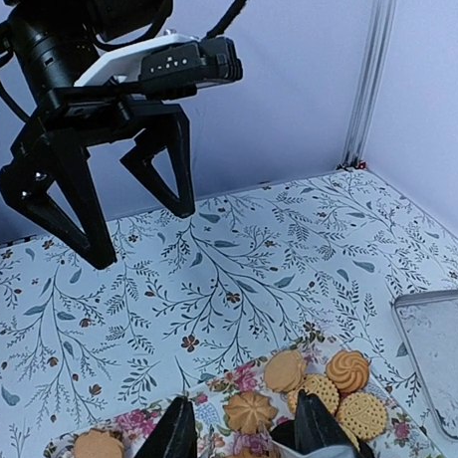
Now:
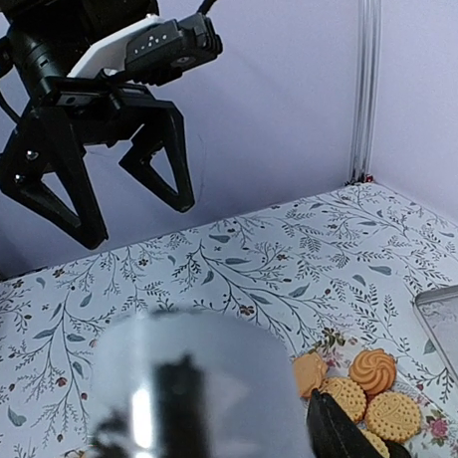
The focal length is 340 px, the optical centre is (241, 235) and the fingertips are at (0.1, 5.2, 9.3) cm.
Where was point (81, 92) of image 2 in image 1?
[89, 101]
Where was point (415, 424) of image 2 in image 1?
[381, 425]
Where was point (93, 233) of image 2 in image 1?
[102, 256]
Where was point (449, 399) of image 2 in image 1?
[414, 403]
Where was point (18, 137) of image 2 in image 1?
[26, 157]
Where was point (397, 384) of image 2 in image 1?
[369, 386]
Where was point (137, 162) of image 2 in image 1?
[140, 163]
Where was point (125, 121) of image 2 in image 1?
[132, 127]
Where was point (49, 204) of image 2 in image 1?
[56, 221]
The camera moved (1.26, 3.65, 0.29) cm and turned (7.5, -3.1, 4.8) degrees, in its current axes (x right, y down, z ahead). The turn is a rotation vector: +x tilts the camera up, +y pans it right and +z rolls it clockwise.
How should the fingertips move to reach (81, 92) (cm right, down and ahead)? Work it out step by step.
Match in image 1: (89, 101)
Lens distortion: too large to triangulate
Depth by eye ≈ 17.8 cm
Right of the camera ≈ -9.7 cm
Down from the camera ≈ -8.7 cm
Offset = (right, down, depth) - fingertips = (-9.7, -8.7, 17.8) - (0.1, 5.2, 9.3) = (-9.8, -13.9, 8.5) cm
Between the fingers? no
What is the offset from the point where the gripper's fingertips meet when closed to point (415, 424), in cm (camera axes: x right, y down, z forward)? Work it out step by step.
Match in image 1: (381, 425)
Lens distortion: large, but it has little effect on this depth
Corrected for the turn = (381, 425) rotated by (-7.5, 3.1, -4.8) degrees = (436, 480)
Shift in y = 480 - 424 = 56 px
Pixels from centre = 480 - 235 = 245 px
Depth = (focal length · move down - pixels from centre · move ahead) / shift = (340 · 3.65 - 245 · 0.29) / 56 = (1241 - 71.05) / 56 = 1169.95 / 56 = 20.9 cm
Right of the camera ≈ 13.4 cm
Down from the camera ≈ 14.5 cm
Offset = (right, down, depth) - fingertips = (13.4, 14.5, 20.9) - (0.1, 5.2, 9.3) = (13.3, 9.3, 11.6) cm
Between the fingers? no
